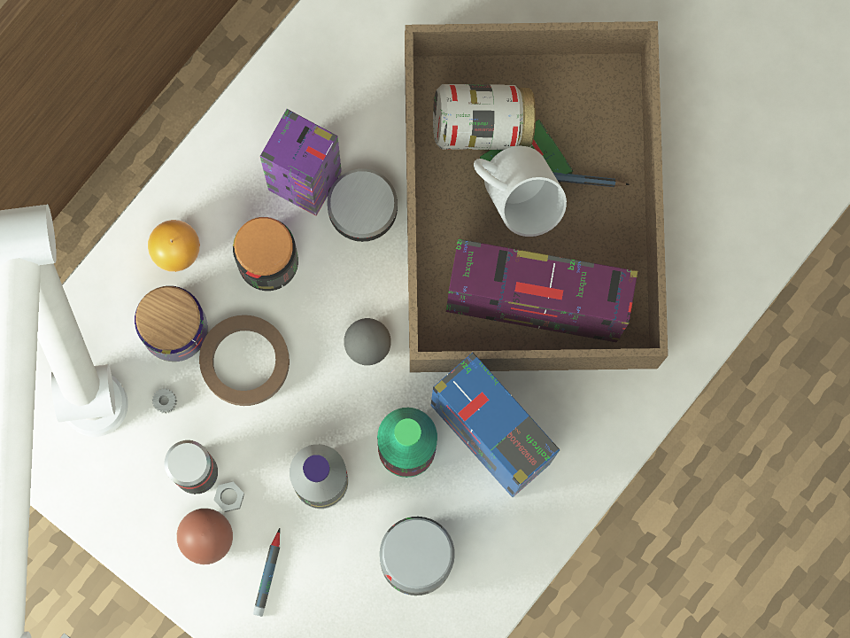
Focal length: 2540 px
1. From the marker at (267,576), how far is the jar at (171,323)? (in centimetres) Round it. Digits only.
32
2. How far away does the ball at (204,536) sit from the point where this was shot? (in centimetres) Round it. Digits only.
297
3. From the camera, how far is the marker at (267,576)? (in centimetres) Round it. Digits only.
301
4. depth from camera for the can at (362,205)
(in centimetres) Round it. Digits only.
306
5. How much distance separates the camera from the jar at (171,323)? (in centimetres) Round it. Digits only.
297
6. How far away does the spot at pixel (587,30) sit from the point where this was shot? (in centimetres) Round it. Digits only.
301
